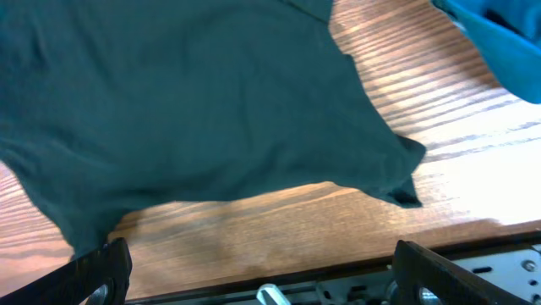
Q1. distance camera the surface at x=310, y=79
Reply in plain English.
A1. Measured from the camera, the surface at x=310, y=79 is 25.5 centimeters away.

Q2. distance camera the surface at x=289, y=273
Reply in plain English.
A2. Measured from the camera, the surface at x=289, y=273 is 32.8 centimeters away.

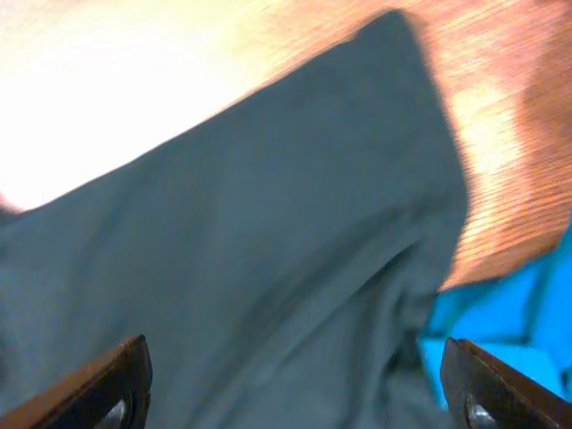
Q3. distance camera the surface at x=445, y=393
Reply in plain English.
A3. Measured from the camera, the surface at x=445, y=393 is 9.3 centimeters away.

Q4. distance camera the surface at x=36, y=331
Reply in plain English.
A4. Measured from the camera, the surface at x=36, y=331 is 38.8 centimeters away.

